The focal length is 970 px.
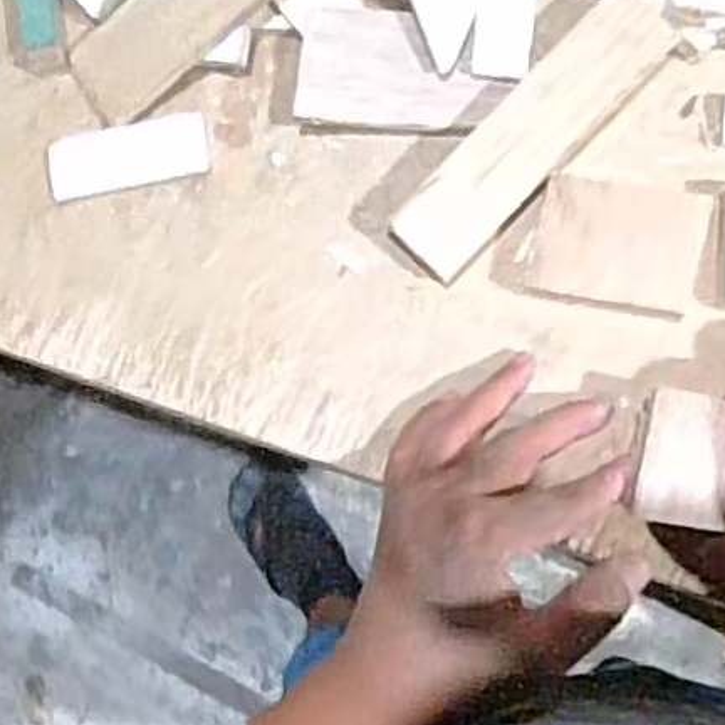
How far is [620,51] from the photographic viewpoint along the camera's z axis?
0.418m

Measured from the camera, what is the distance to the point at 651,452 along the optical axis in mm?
384

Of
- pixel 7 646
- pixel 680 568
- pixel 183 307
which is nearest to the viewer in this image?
pixel 680 568

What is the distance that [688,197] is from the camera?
0.413m

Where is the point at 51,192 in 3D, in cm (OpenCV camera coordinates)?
(-14.8, -8.0, 45.9)

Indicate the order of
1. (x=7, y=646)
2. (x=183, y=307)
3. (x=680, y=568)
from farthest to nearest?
(x=7, y=646), (x=183, y=307), (x=680, y=568)

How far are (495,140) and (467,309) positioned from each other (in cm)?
7.3

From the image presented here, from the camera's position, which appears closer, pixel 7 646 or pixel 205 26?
pixel 205 26

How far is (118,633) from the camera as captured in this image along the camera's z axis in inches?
46.10

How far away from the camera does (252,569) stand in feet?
3.811

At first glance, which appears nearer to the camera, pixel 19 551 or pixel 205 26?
pixel 205 26

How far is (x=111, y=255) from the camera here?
0.453 metres

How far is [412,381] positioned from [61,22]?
0.238m

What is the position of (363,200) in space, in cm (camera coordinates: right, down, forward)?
(0.0, -7.3, 44.6)

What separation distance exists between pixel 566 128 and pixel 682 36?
0.064 m

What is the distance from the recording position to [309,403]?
0.431 m

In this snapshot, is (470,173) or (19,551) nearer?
(470,173)

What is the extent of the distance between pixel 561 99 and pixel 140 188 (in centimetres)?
19.4

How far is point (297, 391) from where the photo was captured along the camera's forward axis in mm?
433

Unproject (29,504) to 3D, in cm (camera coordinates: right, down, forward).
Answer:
(-42.4, 18.1, 120.4)

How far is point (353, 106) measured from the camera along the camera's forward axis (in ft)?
1.451

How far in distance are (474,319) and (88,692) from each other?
3.066 ft

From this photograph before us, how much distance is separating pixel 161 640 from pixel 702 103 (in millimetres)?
947
